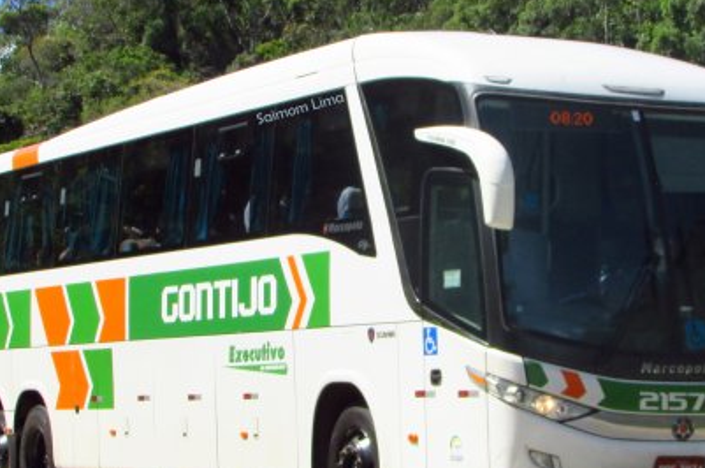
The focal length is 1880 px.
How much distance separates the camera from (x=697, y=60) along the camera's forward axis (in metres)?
62.3

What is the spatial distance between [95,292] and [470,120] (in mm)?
6458

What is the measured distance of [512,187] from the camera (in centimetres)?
1194

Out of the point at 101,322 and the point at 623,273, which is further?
the point at 101,322

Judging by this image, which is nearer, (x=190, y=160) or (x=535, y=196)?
(x=535, y=196)

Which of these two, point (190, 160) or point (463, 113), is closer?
point (463, 113)

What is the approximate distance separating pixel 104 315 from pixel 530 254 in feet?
21.5

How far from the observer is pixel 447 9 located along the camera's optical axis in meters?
78.7

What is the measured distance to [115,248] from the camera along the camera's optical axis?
18.0m

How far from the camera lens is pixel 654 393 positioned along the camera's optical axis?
12.6 metres

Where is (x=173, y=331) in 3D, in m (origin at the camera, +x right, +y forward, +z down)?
(-1.60, 16.77, 0.87)

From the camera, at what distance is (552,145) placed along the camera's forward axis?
42.3 ft

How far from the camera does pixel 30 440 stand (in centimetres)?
1958

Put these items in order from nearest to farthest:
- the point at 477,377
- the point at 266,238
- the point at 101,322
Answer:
the point at 477,377 → the point at 266,238 → the point at 101,322

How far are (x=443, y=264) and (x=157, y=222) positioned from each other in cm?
486

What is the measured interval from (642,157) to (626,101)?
0.48 meters

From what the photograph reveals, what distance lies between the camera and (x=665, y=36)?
6370 cm

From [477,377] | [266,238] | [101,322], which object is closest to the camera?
[477,377]

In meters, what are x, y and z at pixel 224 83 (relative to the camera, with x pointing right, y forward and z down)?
(-1.13, 16.60, -1.32)

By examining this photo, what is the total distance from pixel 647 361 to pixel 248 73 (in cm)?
522

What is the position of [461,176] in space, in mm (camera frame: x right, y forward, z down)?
(743, 12801, -389)

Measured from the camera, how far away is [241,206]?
15.7 m

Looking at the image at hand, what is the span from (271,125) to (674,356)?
14.3ft
